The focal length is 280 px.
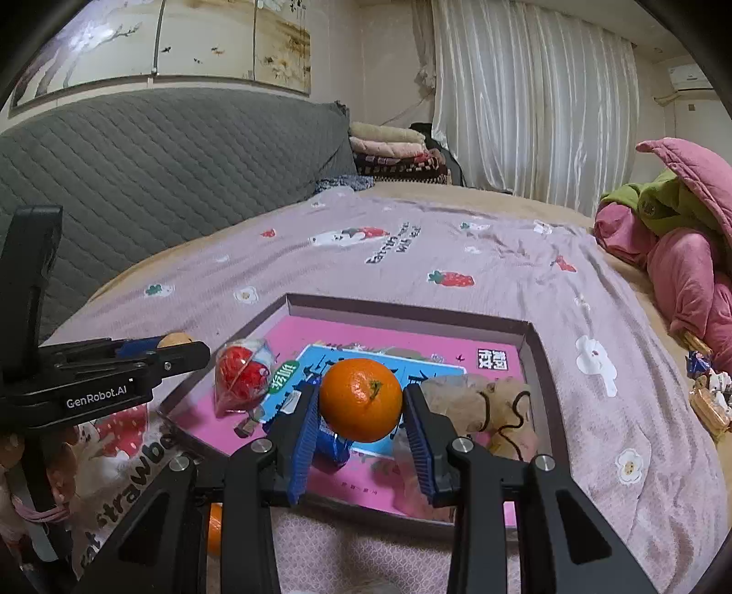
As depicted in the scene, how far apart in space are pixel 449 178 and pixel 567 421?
2332mm

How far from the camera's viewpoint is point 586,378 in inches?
8.81

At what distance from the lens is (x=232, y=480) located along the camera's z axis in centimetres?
6.0

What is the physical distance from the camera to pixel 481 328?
0.291 m

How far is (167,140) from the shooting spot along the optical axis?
554mm

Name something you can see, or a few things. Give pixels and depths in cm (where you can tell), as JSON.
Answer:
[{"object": "shallow box lid", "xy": [403, 309], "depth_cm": 31.5}, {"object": "orange fruit", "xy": [214, 526]}, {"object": "thin bag", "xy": [476, 402], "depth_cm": 13.7}, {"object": "orange mandarin", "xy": [360, 399], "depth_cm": 10.4}, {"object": "clear-wrapped red sweet", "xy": [243, 373]}]

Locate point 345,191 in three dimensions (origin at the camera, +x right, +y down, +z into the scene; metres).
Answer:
(-0.068, -0.498, 1.006)

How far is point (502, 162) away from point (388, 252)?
2.355 m

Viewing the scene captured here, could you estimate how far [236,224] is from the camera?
87.9 centimetres

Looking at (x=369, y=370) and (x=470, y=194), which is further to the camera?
(x=470, y=194)

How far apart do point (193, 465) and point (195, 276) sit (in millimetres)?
500

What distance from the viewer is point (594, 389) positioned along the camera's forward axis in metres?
0.207

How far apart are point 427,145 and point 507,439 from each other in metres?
2.224

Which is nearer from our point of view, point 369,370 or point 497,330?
point 369,370

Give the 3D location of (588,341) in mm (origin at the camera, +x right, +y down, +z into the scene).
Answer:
(288, 28, 274)

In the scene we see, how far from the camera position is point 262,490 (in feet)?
0.205

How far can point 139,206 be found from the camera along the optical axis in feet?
1.742
